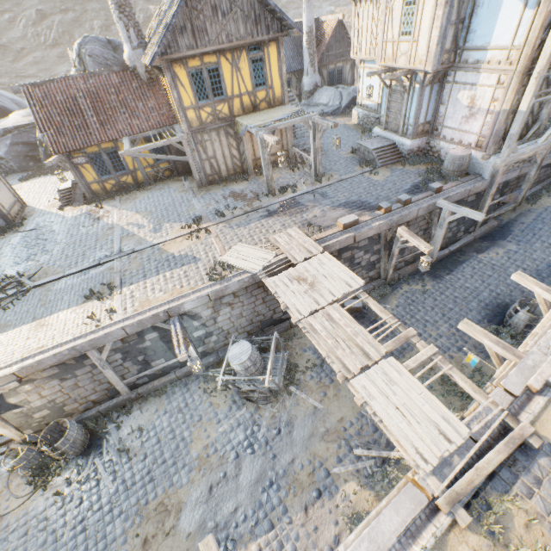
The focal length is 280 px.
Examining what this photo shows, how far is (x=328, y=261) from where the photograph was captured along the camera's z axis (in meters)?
9.45

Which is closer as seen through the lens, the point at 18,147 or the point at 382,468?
the point at 382,468

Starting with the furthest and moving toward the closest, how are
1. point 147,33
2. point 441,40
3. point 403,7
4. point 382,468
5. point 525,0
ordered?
point 147,33, point 403,7, point 441,40, point 525,0, point 382,468

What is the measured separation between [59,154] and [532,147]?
74.2 feet

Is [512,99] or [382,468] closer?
[382,468]

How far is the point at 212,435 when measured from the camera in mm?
9242

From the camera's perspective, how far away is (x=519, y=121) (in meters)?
10.5

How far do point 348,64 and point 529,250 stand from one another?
2282 centimetres

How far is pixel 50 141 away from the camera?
14422 mm

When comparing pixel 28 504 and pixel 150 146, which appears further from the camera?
pixel 150 146

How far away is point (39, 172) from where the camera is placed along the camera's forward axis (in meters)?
22.0

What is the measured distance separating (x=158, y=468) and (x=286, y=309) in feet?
21.3

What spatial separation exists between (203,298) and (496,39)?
574 inches

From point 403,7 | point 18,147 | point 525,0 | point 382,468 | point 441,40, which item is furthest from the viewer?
point 18,147

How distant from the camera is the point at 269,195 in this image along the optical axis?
1415cm

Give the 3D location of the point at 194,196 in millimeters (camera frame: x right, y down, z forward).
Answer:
(-4513, -4369, 15281)

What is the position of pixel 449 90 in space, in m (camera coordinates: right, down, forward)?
(7.98, -8.45, 12.61)

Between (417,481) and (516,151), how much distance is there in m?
13.5

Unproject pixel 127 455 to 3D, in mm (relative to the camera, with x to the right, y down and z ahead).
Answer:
(-4903, 5961, 9148)

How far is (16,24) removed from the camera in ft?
185

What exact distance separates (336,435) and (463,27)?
53.8ft

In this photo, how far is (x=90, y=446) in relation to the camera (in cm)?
951

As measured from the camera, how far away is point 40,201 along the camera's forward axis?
18.0m
